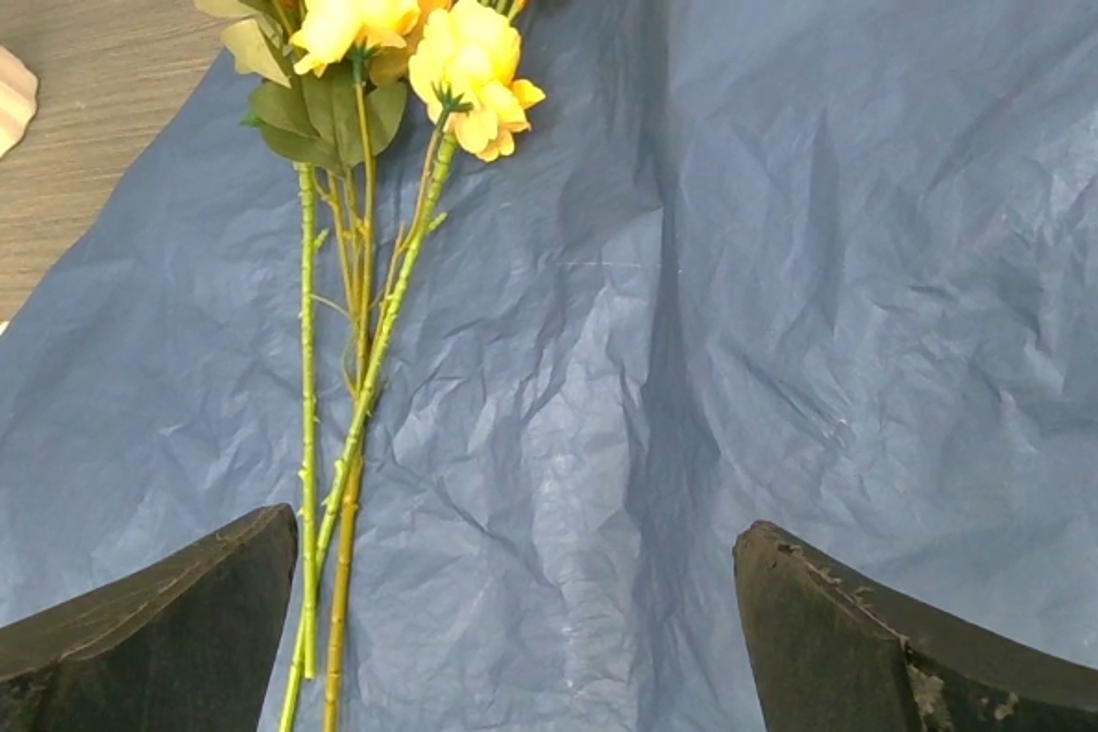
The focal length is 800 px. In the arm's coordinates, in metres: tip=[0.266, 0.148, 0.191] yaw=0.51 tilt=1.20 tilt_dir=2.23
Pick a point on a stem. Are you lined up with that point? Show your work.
Stem: pixel (305, 174)
Where the gripper would land if lowered straight down: (670, 607)
Error right in the picture: about -0.176 m
Error up in the picture: about 0.224 m
Picture right, in the arm's axes = (cos(yaw), sin(yaw)) = (cos(0.51), sin(0.51)) = (0.873, 0.488)
Picture up, in the arm's axes = (-sin(yaw), cos(yaw)) = (-0.488, 0.873)
Move = error right * picture right + error up * picture up = -0.176 * (0.873, 0.488) + 0.224 * (-0.488, 0.873) = (-0.263, 0.110) m
Goal = tip + move = (0.266, 0.148) + (-0.263, 0.110) = (0.003, 0.258) m
Length of the move = sqrt((-0.263)^2 + 0.110^2) = 0.285 m
Lined up (within 0.02 m)? 0.285 >= 0.02, so no
